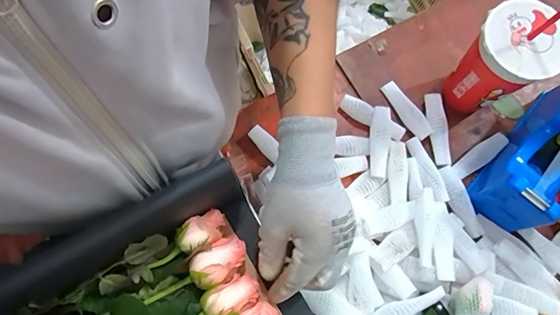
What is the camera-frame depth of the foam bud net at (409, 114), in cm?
50.0
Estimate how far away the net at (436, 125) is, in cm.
49.4
